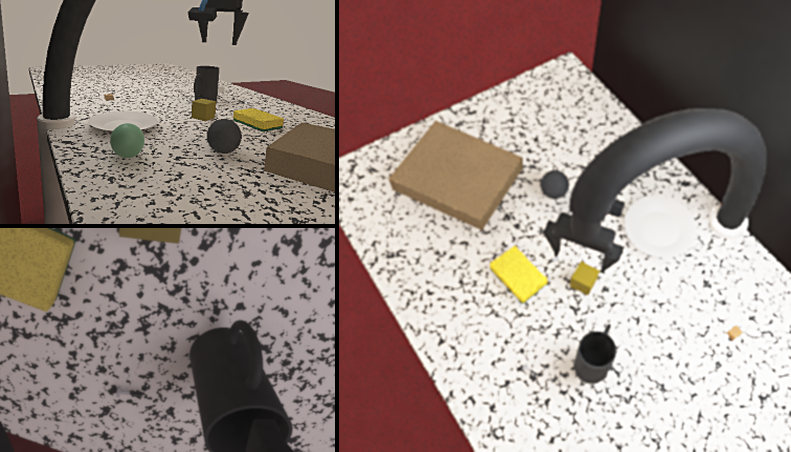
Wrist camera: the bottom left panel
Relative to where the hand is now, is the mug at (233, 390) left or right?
right
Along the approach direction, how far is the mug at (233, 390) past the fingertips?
4.1 in
